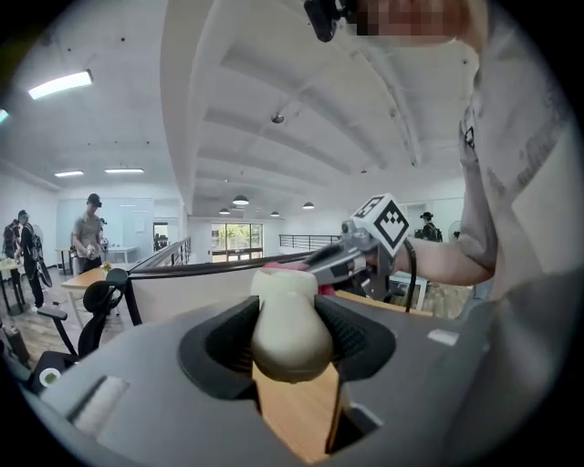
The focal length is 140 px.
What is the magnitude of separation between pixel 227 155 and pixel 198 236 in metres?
3.654

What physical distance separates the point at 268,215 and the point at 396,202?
265.84 inches

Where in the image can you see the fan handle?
(291, 328)

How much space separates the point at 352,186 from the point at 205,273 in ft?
21.783

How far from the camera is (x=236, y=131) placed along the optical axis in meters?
2.883

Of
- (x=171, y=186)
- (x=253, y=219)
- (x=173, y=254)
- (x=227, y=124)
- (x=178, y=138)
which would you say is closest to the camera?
(x=178, y=138)

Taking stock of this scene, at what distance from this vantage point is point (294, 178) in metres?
5.538

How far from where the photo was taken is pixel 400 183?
4.452 meters

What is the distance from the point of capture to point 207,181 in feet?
16.696

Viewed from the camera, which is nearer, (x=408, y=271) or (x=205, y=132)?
(x=408, y=271)

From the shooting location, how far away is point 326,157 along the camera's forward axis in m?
4.310

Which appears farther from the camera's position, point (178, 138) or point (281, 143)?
point (281, 143)

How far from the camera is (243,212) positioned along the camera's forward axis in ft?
20.806

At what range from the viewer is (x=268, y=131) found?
10.042 feet

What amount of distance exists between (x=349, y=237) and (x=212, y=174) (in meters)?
5.889

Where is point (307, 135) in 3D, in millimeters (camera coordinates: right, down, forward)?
(508, -2597, 3234)

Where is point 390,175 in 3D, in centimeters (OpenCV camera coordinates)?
(411.2, -230.0, 463.5)

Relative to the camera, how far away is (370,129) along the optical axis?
2.741 m
